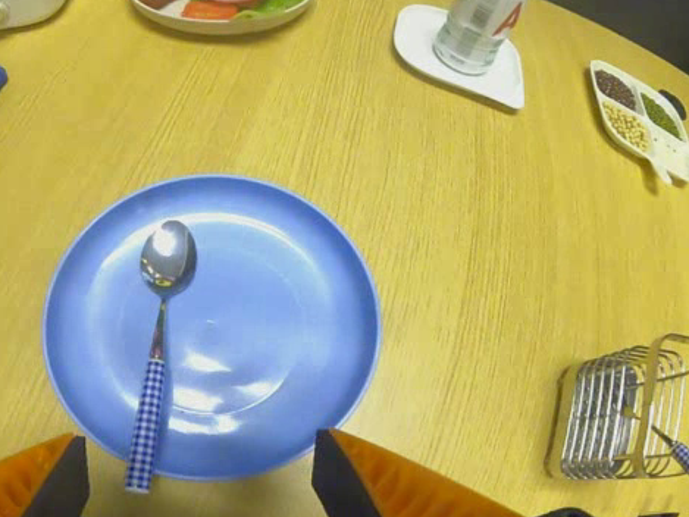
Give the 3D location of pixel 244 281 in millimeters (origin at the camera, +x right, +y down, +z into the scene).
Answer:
(-63, 17, 303)

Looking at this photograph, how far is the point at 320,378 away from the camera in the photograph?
11.11 inches

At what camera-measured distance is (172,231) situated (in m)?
0.290

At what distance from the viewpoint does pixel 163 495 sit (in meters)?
0.243

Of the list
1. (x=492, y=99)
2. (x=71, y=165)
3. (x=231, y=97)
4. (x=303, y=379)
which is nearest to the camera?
(x=303, y=379)

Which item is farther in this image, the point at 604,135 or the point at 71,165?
the point at 604,135

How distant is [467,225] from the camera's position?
36.5 cm

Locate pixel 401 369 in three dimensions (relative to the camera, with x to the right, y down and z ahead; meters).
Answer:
(0.040, 0.082, 0.308)

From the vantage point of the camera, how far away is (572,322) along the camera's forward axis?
34.7 centimetres

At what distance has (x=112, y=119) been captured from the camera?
348 mm

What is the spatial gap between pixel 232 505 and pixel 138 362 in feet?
0.387

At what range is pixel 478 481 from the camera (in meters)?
0.285

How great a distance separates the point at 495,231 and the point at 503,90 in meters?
0.183

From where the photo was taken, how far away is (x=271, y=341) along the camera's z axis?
0.954 feet

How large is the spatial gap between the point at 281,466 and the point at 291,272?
13.9 cm

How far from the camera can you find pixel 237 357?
282 mm

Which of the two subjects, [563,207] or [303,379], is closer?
[303,379]

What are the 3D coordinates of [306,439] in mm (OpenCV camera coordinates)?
(-16, 117, 254)

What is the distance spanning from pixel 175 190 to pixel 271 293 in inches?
3.91

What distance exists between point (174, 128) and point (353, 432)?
0.955 ft

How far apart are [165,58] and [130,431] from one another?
36.8 centimetres

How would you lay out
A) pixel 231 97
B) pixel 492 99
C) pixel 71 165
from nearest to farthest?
1. pixel 71 165
2. pixel 231 97
3. pixel 492 99
